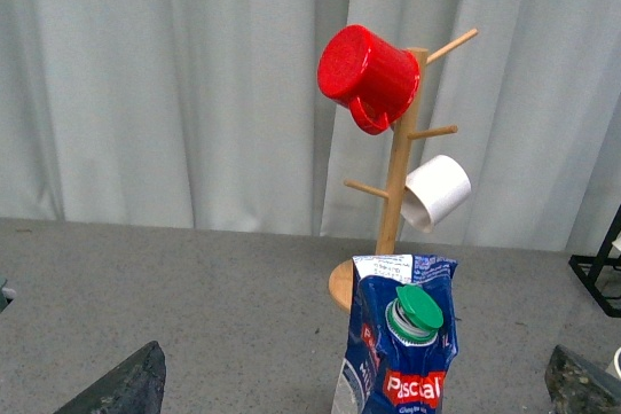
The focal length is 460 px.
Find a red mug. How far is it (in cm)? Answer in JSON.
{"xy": [370, 76], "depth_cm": 39.4}
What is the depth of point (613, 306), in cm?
60.3
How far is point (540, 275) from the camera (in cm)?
66.0
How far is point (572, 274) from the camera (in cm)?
66.8
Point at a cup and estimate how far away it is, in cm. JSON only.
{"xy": [439, 185], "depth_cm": 51.3}
